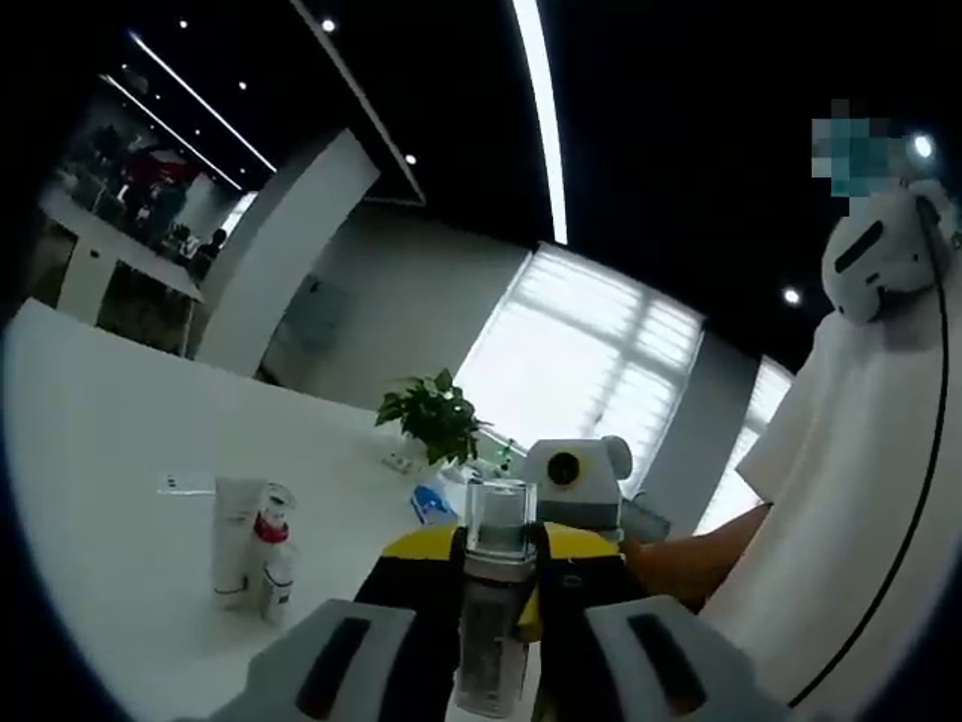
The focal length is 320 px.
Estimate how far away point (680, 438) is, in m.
2.261
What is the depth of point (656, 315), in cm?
250.8
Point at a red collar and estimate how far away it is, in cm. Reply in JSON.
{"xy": [271, 528], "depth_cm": 23.5}
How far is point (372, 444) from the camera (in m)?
1.117
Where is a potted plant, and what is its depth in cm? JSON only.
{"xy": [436, 417], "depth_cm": 102.3}
